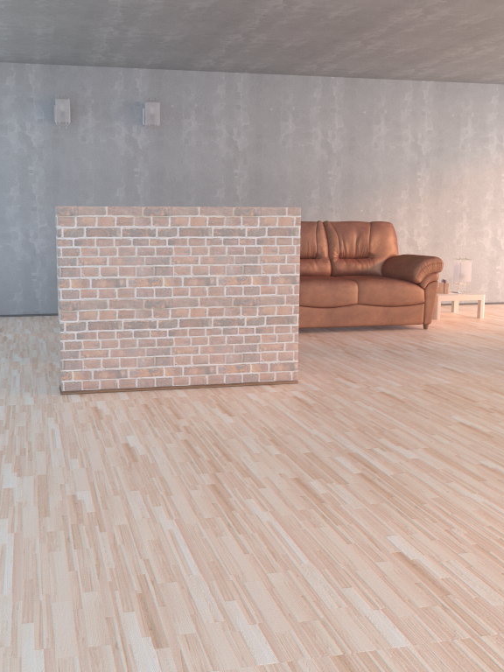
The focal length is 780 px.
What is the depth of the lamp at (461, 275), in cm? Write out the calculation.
Edge pixels: (462, 258), (460, 292)
Real span: about 34.9 cm
Apparent span = sqrt((462 - 460)^2 + (292 - 258)^2) = 34 px
Depth = focal length * real span / apparent span = 780 * 34.9 / 34 = 800.6 cm
